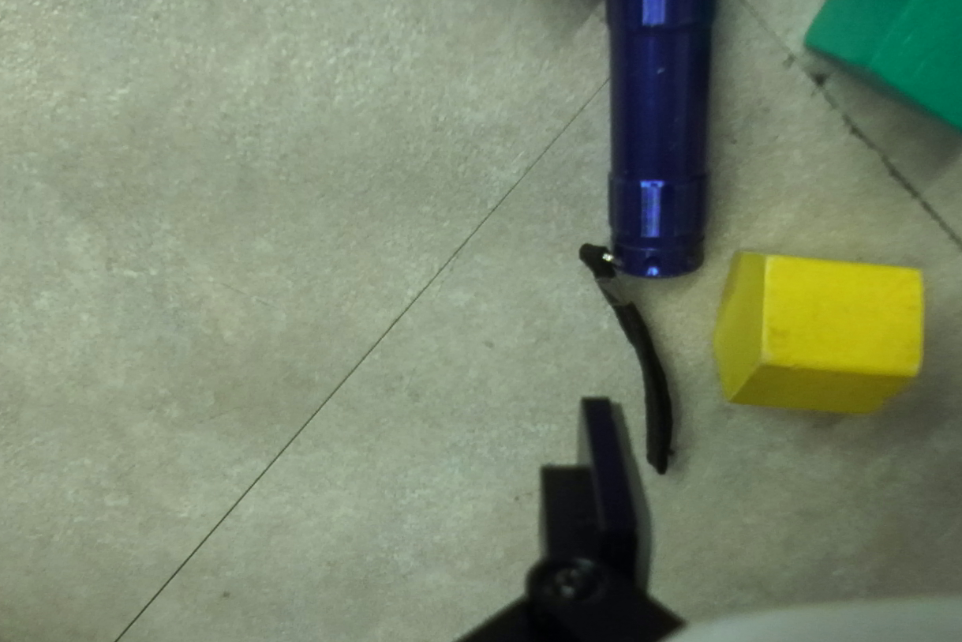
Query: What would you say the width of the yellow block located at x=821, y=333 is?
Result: 51 mm
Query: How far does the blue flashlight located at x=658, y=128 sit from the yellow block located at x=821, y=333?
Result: 63 mm
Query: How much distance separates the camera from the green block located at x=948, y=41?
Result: 167 mm
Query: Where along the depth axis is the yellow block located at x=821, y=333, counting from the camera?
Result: 204 mm
